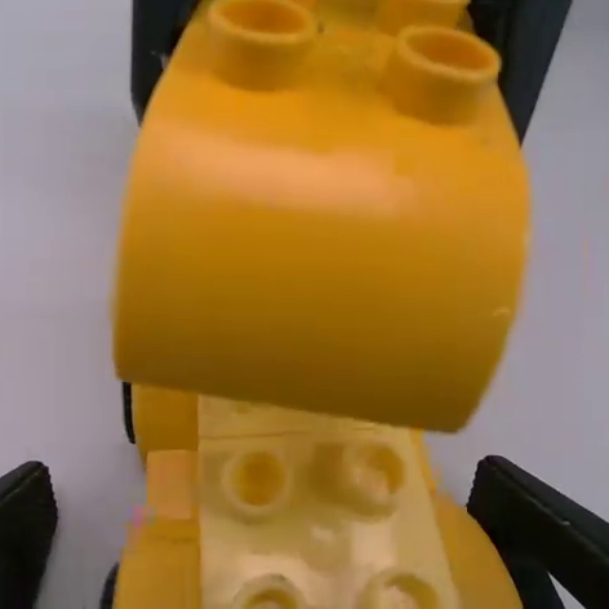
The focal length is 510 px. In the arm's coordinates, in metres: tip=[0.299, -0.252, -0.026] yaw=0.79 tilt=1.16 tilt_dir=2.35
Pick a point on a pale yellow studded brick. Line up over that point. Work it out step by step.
Pale yellow studded brick: pixel (320, 545)
Going straight down, the gripper lands at: (263, 487)
Gap right in the picture ≈ 0.007 m
Gap up in the picture ≈ -0.017 m
Picture right, in the arm's axes = (cos(yaw), sin(yaw)) = (cos(0.79), sin(0.79)) = (0.704, 0.710)
Picture up, in the arm's axes = (-sin(yaw), cos(yaw)) = (-0.710, 0.704)
Move = gap right · picture right + gap up · picture up = 0.007 · (0.704, 0.710) + (-0.017) · (-0.710, 0.704) = (0.017, -0.007) m
Target = tip + move = (0.299, -0.252) + (0.017, -0.007) = (0.316, -0.259) m
Distance to move = √(0.017² + (-0.007)²) = 0.018 m
Lined up before the move (within 0.02 m)? 0.018 < 0.02, so yes
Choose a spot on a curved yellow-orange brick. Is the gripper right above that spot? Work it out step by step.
Curved yellow-orange brick: pixel (315, 274)
Going straight down, the gripper lands at: (263, 487)
Gap right in the picture ≈ 0.003 m
Gap up in the picture ≈ -0.008 m, ignoring height (the point only appears above the landing spot because of the viewpoint)
Picture right, in the arm's axes = (cos(yaw), sin(yaw)) = (cos(0.79), sin(0.79)) = (0.704, 0.710)
Picture up, in the arm's axes = (-sin(yaw), cos(yaw)) = (-0.710, 0.704)
Move = gap right · picture right + gap up · picture up = 0.003 · (0.704, 0.710) + (-0.008) · (-0.710, 0.704) = (0.008, -0.004) m
Target = tip + move = (0.299, -0.252) + (0.008, -0.004) = (0.307, -0.256) m
Distance to move = √(0.008² + (-0.004)²) = 0.009 m
Lined up (within 0.02 m)? 0.009 < 0.02, so yes
